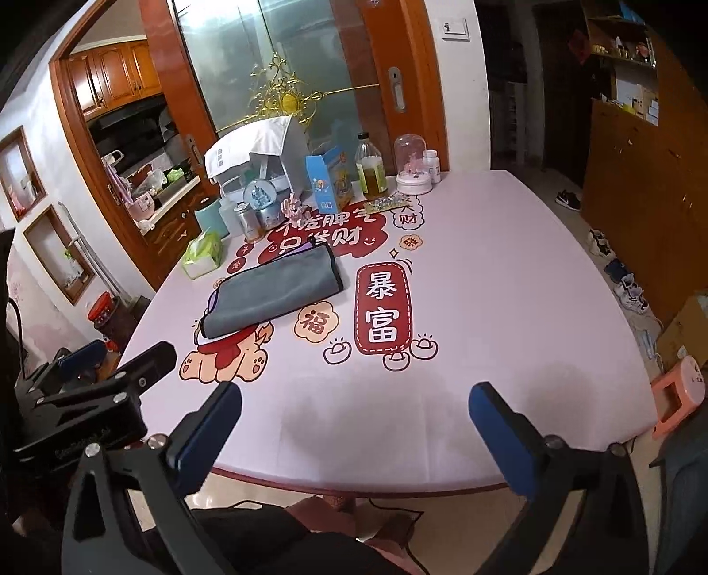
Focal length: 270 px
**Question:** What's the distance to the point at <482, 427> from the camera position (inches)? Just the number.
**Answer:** 3.9

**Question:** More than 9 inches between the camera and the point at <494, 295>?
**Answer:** yes

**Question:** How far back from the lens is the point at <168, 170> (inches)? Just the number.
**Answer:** 64.5

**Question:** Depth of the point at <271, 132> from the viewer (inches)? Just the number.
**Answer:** 25.3

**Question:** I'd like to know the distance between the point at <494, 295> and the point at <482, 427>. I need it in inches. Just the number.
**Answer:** 15.3

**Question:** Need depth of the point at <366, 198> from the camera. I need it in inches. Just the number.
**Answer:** 29.5

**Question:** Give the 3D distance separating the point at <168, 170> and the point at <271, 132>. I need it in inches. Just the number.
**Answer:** 68.6

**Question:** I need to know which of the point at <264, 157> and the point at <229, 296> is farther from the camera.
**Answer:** point at <264, 157>

